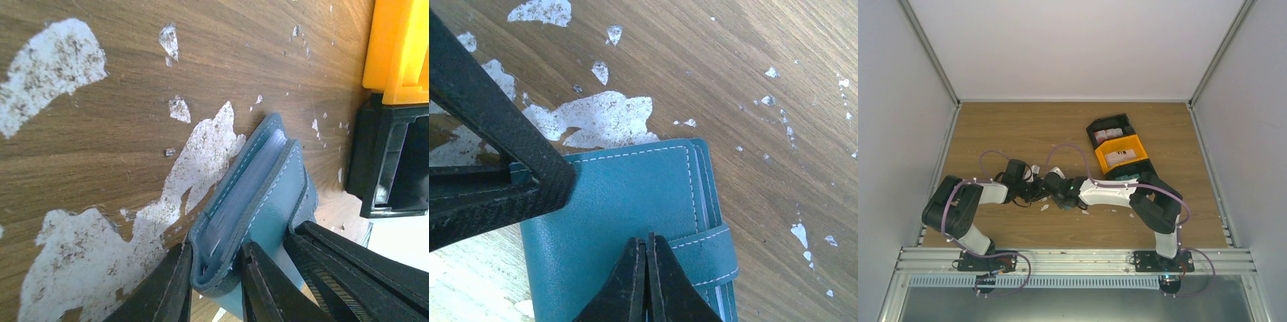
Query: What lateral and vertical jog brings the TCP onto the line toward the holder @ <258, 202>, in metres? Roughly is fine.
Result: The move is 0.02 meters to the right and 0.02 meters up.
